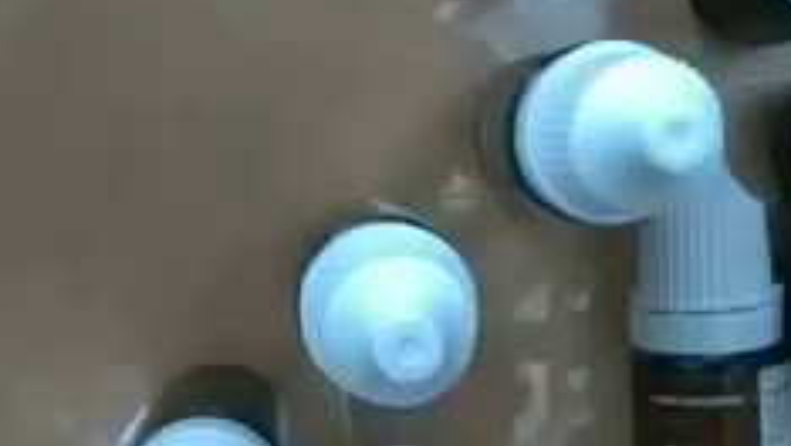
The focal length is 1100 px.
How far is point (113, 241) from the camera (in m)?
0.141
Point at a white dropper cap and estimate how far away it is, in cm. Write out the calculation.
Position in the image: (620, 109)
Endpoints: (539, 194), (687, 65)
Size in the image = √((687 − 539)² + (194 − 65)²) = 196 px
Actual size ≈ 2.1 cm
Depth = focal length × actual size ÷ size in the image = 1100 × 2.1 ÷ 196 = 11.8 cm
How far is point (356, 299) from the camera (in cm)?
11.8
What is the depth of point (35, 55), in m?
0.137
